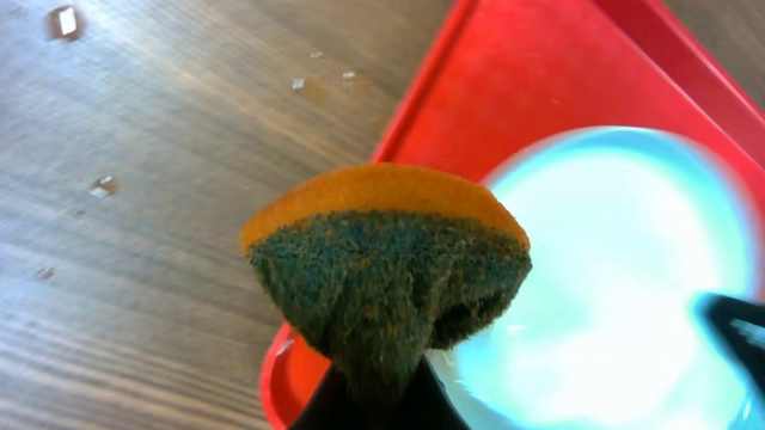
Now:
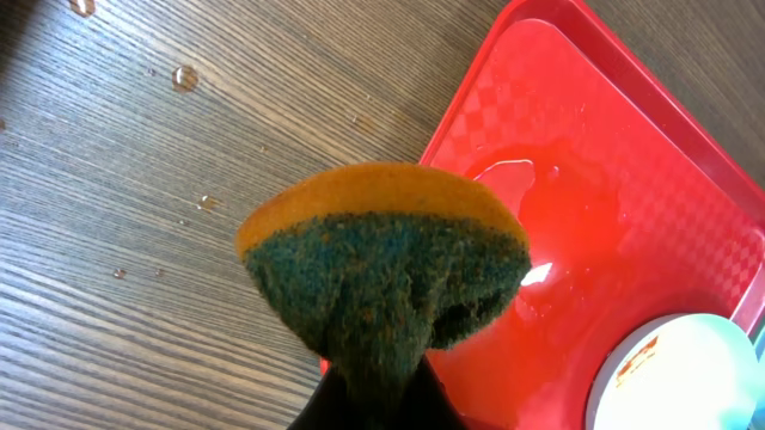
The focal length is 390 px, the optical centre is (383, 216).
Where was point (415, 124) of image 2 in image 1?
[378, 91]
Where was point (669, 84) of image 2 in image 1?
[708, 48]
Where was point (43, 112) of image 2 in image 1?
out of view
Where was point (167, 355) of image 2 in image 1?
[62, 376]
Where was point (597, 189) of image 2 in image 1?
hidden
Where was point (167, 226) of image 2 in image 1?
[55, 215]
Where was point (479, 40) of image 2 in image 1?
out of view
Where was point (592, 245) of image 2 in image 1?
hidden
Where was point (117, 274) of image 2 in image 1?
out of view
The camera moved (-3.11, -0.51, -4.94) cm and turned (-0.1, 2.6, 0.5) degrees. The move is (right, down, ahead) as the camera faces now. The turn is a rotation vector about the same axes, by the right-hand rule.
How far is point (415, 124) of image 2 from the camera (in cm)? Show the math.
Match in image 1: (378, 91)
Lens distortion: small
Corrected for the turn = (378, 91) rotated by (0.1, -2.6, -0.5) degrees = (359, 90)
Disparity in x = 359 − 415 = -56 px
Pixels from centre = 359 − 383 = -24 px
Depth = (focal length × move right − pixels from centre × move ahead) ÷ disparity = (390 × (-3.11) − (-24) × (-4.94)) ÷ (-56) = (-1212.9 − 118.56) ÷ (-56) = -1331.46 ÷ (-56) = 23.8 cm
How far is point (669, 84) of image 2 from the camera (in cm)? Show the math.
Match in image 1: (708, 48)
Lens distortion: small
Corrected for the turn = (708, 48) rotated by (0.1, -2.6, -0.5) degrees = (678, 51)
Disparity in y = 51 − 84 = -33 px
Pixels from centre = 51 − 216 = -165 px
Depth = (focal length × move down − pixels from centre × move ahead) ÷ disparity = (390 × (-0.51) − (-165) × (-4.94)) ÷ (-33) = (-198.9 − 815.1) ÷ (-33) = -1014 ÷ (-33) = 30.7 cm
